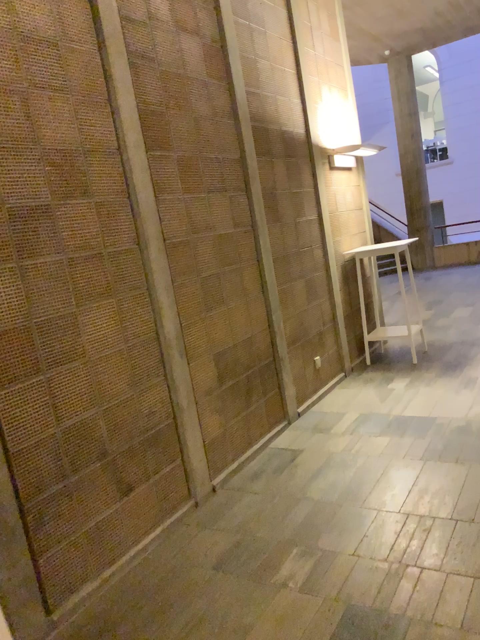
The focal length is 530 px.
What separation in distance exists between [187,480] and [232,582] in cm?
83

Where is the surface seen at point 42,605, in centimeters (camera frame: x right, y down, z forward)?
(-83, 124, 226)

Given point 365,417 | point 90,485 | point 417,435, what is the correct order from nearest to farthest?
point 90,485 < point 417,435 < point 365,417

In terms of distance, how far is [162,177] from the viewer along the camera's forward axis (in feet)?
10.3

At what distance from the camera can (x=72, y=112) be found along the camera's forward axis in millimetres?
2590

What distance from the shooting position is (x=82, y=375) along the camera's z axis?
2.55 metres

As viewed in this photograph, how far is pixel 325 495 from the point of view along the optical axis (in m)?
3.00

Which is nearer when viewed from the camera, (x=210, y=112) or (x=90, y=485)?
(x=90, y=485)

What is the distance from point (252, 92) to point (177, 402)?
8.07 ft

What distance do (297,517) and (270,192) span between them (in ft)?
8.08

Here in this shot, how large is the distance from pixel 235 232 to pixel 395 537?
7.19ft

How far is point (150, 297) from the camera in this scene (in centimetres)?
298

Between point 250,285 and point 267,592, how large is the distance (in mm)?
2118

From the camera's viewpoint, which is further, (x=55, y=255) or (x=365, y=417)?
(x=365, y=417)

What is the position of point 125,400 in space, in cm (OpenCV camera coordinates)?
(-59, 45, 277)

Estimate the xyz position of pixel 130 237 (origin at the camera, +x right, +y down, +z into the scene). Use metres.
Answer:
(-0.59, -0.41, 2.88)

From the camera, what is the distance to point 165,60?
10.5 feet

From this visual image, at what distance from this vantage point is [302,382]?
4.46 metres

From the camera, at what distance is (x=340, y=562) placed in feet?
7.82

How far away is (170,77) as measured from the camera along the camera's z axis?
10.6ft

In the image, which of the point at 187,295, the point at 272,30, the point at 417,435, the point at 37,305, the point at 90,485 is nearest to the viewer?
the point at 37,305

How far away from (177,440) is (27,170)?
65.3 inches
